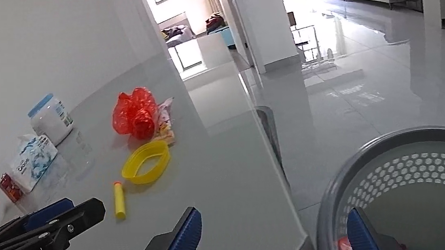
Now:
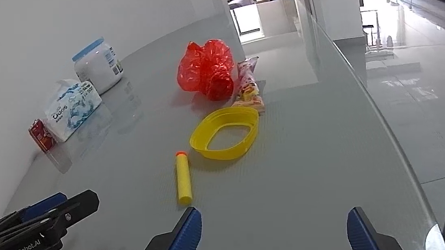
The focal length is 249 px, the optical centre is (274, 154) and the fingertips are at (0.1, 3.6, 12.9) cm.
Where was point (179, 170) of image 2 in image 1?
[116, 195]
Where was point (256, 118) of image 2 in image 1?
[166, 148]
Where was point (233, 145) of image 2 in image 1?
[149, 170]
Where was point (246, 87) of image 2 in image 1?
[162, 125]
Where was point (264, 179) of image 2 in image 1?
[172, 192]
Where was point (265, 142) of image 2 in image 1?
[177, 166]
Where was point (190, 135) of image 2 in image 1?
[122, 168]
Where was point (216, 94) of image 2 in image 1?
[141, 134]
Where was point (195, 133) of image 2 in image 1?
[126, 166]
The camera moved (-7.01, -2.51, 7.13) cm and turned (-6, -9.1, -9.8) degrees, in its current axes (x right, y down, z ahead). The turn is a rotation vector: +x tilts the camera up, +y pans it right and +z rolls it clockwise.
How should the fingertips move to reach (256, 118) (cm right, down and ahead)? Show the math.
Same point in image 1: (166, 148)
Lens distortion: too large to triangulate
Depth ≈ 26.1 cm
Right of the camera = (x − centre x) × depth ÷ focal length = (256 − 274) × 26.1 ÷ 249 = -1.9 cm
Down from the camera = (y − centre y) × depth ÷ focal length = (118 − 154) × 26.1 ÷ 249 = -3.8 cm
Offset = (right, down, depth) − fingertips = (-1.9, -3.8, 26.1) − (0.1, 3.6, 12.9) = (-2.0, -7.4, 13.2) cm
Would the fingertips close on that exact spot? no
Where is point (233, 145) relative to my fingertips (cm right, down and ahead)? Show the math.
Same point in image 1: (149, 170)
Lens distortion: too large to triangulate
Depth ≈ 26.7 cm
Right of the camera = (x − centre x) × depth ÷ focal length = (233 − 274) × 26.7 ÷ 249 = -4.4 cm
Down from the camera = (y − centre y) × depth ÷ focal length = (145 − 154) × 26.7 ÷ 249 = -1.0 cm
Offset = (right, down, depth) − fingertips = (-4.4, -1.0, 26.7) − (0.1, 3.6, 12.9) = (-4.5, -4.6, 13.8) cm
Would the fingertips close on that exact spot? no
